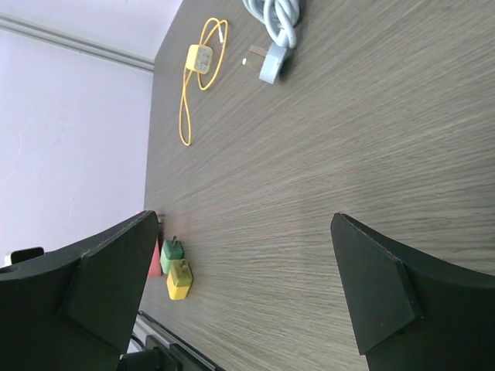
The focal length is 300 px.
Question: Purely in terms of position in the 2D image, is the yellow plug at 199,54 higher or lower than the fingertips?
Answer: higher

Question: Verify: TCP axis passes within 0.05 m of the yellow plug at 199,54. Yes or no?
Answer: no

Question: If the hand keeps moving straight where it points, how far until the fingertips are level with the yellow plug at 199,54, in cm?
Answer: approx. 38.5 cm

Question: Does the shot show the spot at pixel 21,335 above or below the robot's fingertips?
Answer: below

